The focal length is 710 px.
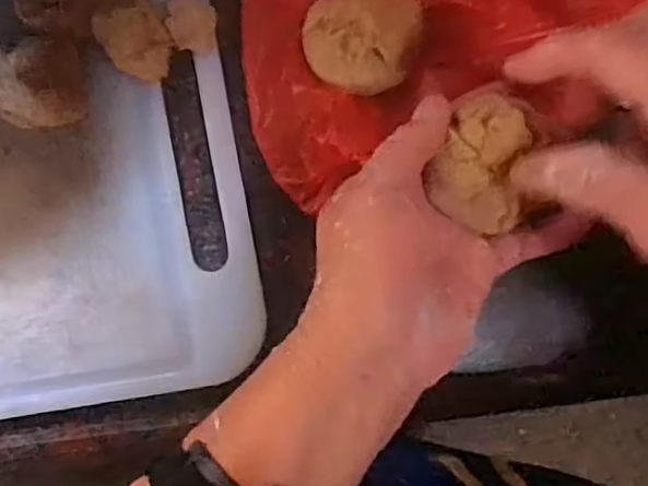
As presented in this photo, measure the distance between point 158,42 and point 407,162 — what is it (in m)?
0.18

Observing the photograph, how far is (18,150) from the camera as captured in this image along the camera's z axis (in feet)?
1.34

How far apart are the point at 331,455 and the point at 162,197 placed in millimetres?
203

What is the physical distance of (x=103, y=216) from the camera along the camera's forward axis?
16.31 inches

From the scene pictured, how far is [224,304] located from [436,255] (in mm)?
148

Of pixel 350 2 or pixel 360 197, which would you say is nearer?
pixel 360 197

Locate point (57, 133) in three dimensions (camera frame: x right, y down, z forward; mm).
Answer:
(-160, -67, 410)

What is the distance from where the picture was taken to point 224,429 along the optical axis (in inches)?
11.18

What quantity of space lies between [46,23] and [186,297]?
0.18 m

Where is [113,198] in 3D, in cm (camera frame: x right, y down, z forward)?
(-12.7, -2.8, 41.6)

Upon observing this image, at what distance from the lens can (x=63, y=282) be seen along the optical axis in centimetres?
41.0

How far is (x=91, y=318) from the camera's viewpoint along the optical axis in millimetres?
412

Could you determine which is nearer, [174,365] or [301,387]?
[301,387]

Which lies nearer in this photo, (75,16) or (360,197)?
(360,197)

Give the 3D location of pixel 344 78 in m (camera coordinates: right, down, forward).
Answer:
(0.010, -0.093, 0.417)

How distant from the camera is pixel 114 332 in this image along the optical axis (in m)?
0.41

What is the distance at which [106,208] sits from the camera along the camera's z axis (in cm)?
41.5

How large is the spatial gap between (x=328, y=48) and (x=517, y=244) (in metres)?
0.15

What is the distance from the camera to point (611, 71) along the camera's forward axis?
26.9cm

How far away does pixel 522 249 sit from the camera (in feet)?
1.17

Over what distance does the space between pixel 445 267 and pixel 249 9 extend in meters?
0.20
